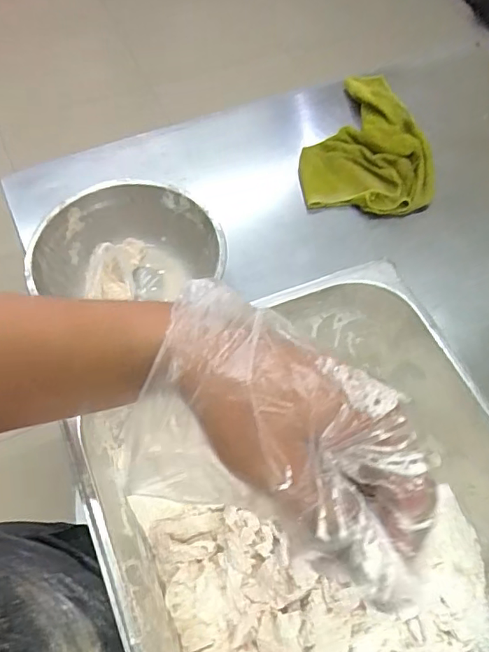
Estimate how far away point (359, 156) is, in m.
0.72
